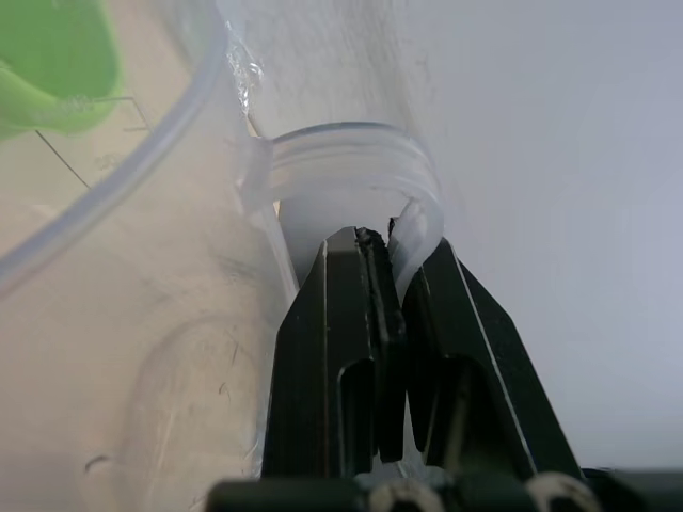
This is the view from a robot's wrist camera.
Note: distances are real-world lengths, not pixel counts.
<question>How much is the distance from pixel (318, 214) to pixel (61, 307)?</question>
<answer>12.7 centimeters</answer>
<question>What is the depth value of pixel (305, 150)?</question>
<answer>6.9 centimeters</answer>
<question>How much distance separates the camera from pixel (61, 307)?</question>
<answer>15.9 centimeters</answer>
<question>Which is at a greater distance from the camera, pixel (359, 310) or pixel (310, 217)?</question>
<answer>pixel (310, 217)</answer>
